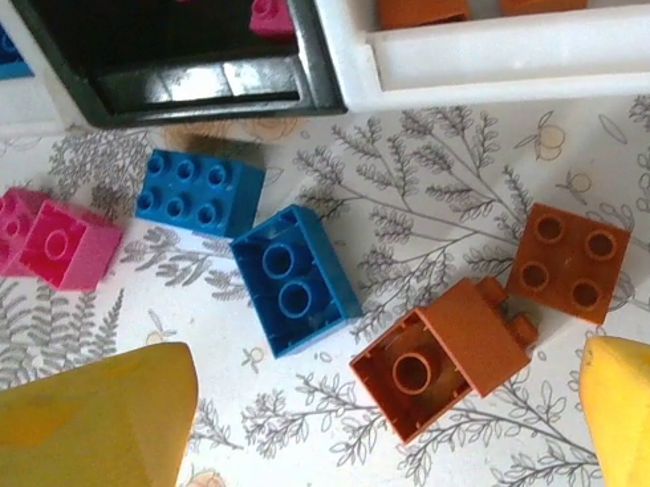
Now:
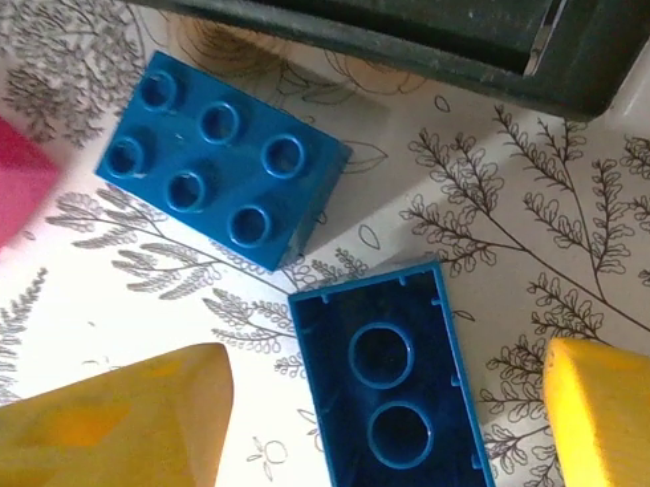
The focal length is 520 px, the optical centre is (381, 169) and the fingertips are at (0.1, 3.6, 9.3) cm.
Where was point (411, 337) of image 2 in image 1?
[291, 247]
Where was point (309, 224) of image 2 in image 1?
[245, 214]
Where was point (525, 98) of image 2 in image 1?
[307, 111]
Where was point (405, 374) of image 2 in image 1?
[291, 267]
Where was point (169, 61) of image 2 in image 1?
[160, 151]
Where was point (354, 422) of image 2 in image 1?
[275, 301]
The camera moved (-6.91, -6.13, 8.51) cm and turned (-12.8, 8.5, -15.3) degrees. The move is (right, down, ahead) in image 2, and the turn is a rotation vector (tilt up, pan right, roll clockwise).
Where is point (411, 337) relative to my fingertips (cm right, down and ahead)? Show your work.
Same point in image 1: (291, 247)
Lens distortion: small
With the camera's turn undone = (291, 247) rotated by (12.8, -8.5, 15.3) degrees = (207, 94)
Disparity in y = 94 − 337 = -243 px
Pixels from centre = 94 − 169 = -75 px
Depth = (focal length × move down − pixels from centre × move ahead) ÷ disparity = (520 × (-6.13) − (-75) × 8.51) ÷ (-243) = (-3187.6 − (-638.25)) ÷ (-243) = -2549.35 ÷ (-243) = 10.5 cm
Right of the camera = (x − centre x) × depth ÷ focal length = (411 − 381) × 10.5 ÷ 520 = 0.6 cm
Down from the camera = (y − centre y) × depth ÷ focal length = (337 − 169) × 10.5 ÷ 520 = 3.4 cm
Offset = (right, down, depth) − fingertips = (0.6, 3.4, 10.5) − (0.1, 3.6, 9.3) = (0.5, -0.2, 1.2) cm
Between the fingers? maybe
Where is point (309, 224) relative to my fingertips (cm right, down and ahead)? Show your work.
Same point in image 1: (245, 214)
Lens distortion: small
With the camera's turn undone = (245, 214) rotated by (12.8, -8.5, 15.3) degrees = (165, 47)
Disparity in y = 47 − 224 = -177 px
Pixels from centre = 47 − 169 = -122 px
Depth = (focal length × move down − pixels from centre × move ahead) ÷ disparity = (520 × (-6.13) − (-122) × 8.51) ÷ (-177) = (-3187.6 − (-1038.22)) ÷ (-177) = -2149.38 ÷ (-177) = 12.1 cm
Right of the camera = (x − centre x) × depth ÷ focal length = (309 − 381) × 12.1 ÷ 520 = -1.7 cm
Down from the camera = (y − centre y) × depth ÷ focal length = (224 − 169) × 12.1 ÷ 520 = 1.3 cm
Offset = (right, down, depth) − fingertips = (-1.7, 1.3, 12.1) − (0.1, 3.6, 9.3) = (-1.8, -2.3, 2.8) cm
Between the fingers? no
